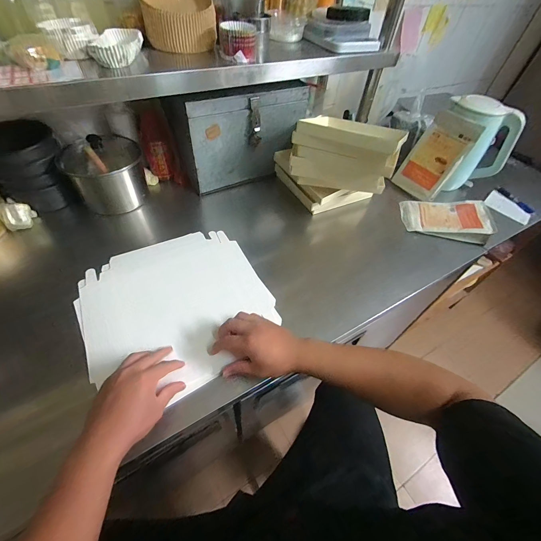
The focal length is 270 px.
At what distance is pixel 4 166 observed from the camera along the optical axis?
62.0 cm

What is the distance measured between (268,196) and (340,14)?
0.484 m

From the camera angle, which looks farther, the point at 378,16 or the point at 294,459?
the point at 378,16

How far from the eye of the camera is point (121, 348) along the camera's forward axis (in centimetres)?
48.5

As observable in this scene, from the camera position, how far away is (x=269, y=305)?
55.8cm

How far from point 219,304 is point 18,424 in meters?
1.363

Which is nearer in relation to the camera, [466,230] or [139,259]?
[139,259]

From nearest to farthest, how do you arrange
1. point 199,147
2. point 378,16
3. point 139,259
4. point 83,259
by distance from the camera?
point 139,259, point 199,147, point 83,259, point 378,16

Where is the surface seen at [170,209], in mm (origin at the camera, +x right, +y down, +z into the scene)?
(-326, -199, 893)

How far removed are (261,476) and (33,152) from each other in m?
1.219

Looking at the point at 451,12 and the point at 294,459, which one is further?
the point at 451,12

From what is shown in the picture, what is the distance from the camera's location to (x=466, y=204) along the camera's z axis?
777mm

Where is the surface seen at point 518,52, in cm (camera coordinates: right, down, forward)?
(133.9, -117.9, 147.4)

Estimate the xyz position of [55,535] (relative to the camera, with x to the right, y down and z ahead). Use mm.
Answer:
(-222, 273, 281)

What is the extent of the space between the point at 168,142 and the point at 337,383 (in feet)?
2.459

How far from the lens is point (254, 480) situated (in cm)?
100.1

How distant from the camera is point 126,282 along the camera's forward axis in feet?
1.890

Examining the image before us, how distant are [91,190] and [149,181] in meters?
0.163

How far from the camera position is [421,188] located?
836 millimetres

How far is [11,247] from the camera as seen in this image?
681mm

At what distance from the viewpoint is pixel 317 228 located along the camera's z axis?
31.69 inches

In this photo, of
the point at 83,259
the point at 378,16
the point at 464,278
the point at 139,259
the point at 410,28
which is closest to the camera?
the point at 139,259

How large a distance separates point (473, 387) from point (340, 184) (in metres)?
0.496
